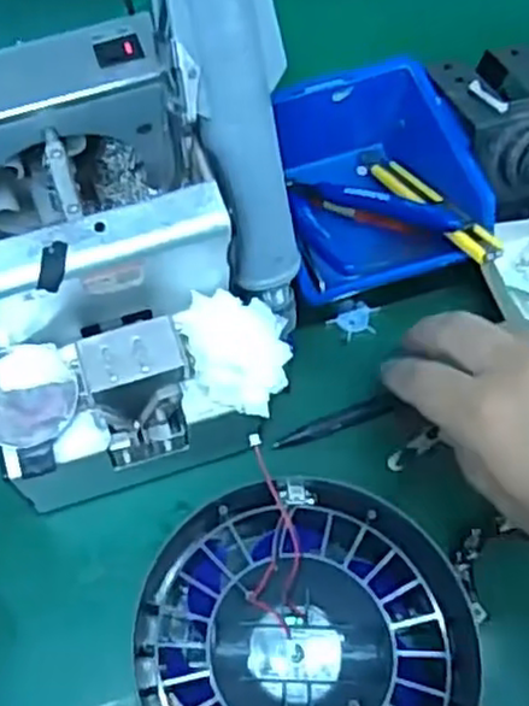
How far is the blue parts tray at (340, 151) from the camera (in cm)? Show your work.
Opposite edges: (348, 71), (404, 281)
Physical size ≈ 12.5 cm
Size in pixels = √((404 − 348)² + (281 − 71)²) = 217 px
Focal length ≈ 810 px
Depth = focal length × physical size / size in pixels = 810 × 12.5 / 217 = 46.7 cm
